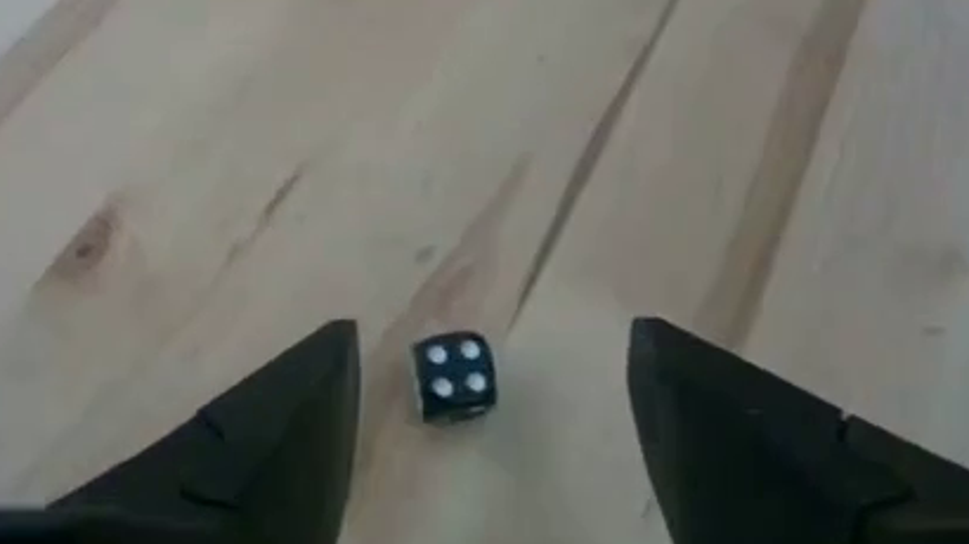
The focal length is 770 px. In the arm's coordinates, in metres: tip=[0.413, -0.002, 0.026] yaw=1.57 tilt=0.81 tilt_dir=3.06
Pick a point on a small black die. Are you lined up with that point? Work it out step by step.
Small black die: pixel (459, 379)
Going straight down, the gripper lands at: (471, 400)
Gap right in the picture ≈ -0.002 m
Gap up in the picture ≈ 0.003 m
Picture right, in the arm's axes = (cos(yaw), sin(yaw)) = (cos(1.57), sin(1.57)) = (0.001, 1.000)
Picture up, in the arm's axes = (-sin(yaw), cos(yaw)) = (-1.000, 0.001)
Move = gap right · picture right + gap up · picture up = -0.002 · (0.001, 1.000) + 0.003 · (-1.000, 0.001) = (-0.003, -0.002) m
New position = tip + move = (0.413, -0.002) + (-0.003, -0.002) = (0.410, -0.004) m
Length of the move = √((-0.003)² + (-0.002)²) = 0.004 m
Lined up (within 0.02 m)? 0.004 < 0.02, so yes
